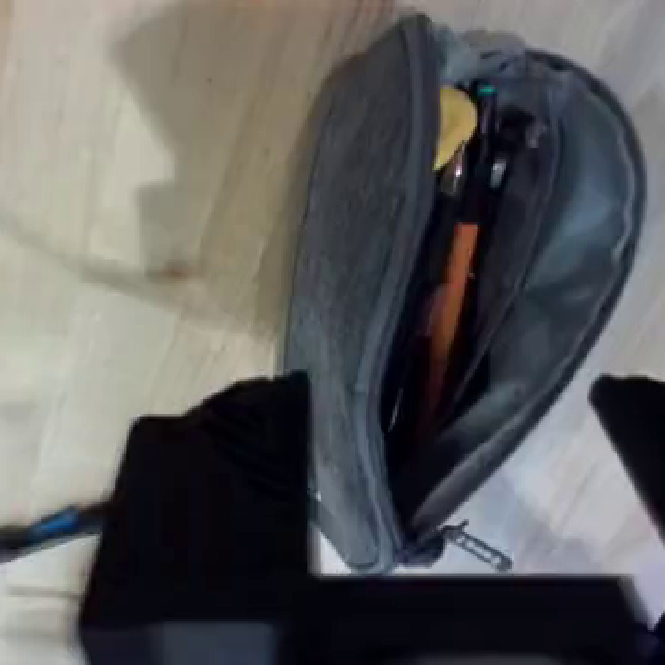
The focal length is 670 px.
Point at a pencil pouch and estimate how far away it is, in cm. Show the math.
Location: (390, 492)
Edge pixels: (294, 278), (601, 329)
Apparent size = sqrt((601 - 294)^2 + (329 - 278)^2) = 311 px
Real size: about 12.3 cm
Distance = focal length * real size / apparent size = 670 * 12.3 / 311 = 26.5 cm
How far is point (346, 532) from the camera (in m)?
0.276
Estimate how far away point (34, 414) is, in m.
0.324
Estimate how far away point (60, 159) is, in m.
0.275
